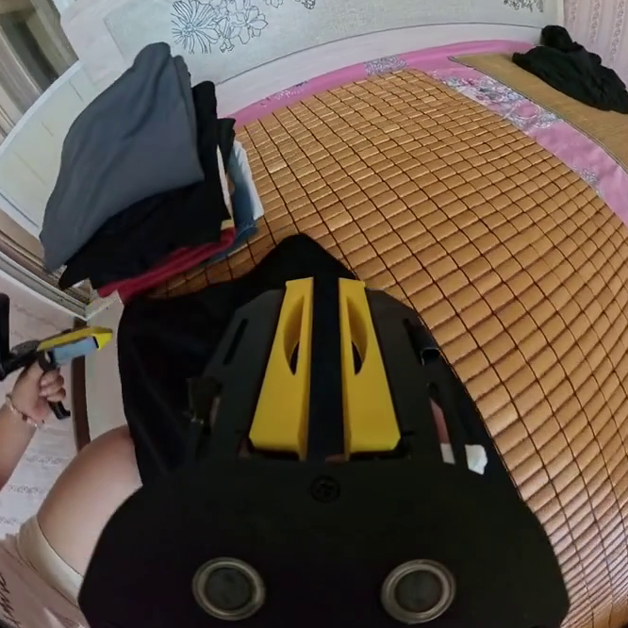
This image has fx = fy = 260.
From the lens, the surface at (558, 217) is about twenty-five centimetres away.
The direct distance between the surface at (372, 432) and the surface at (558, 217) works out to forty centimetres.
From the viewpoint of this photo, the surface at (157, 117) is twenty-three centimetres away.
Seen from the camera, the surface at (341, 239) lies at a depth of thirty centimetres.
The camera is separated from the surface at (537, 210) by twenty-six centimetres.
When the surface at (497, 222) and the surface at (371, 186) are compared by distance to the camera, the closer is the surface at (497, 222).
The camera is separated from the surface at (372, 432) by six centimetres.
